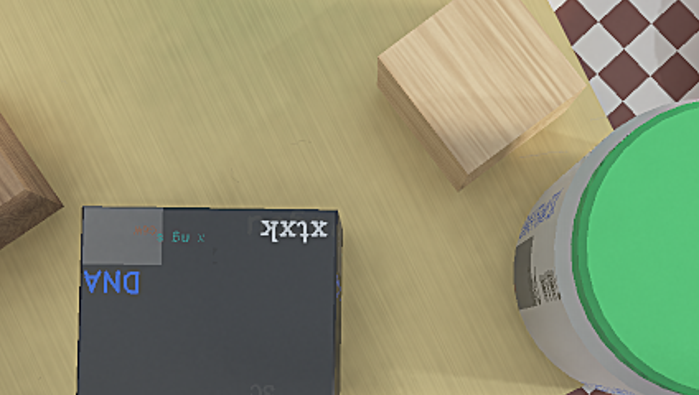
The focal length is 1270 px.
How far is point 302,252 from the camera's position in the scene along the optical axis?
0.380 meters

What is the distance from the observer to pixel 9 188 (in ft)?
1.314

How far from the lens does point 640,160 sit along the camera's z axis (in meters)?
0.323

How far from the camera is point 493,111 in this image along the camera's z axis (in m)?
0.404

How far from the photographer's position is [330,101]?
453mm

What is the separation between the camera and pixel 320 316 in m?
0.378

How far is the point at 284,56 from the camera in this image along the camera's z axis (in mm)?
455
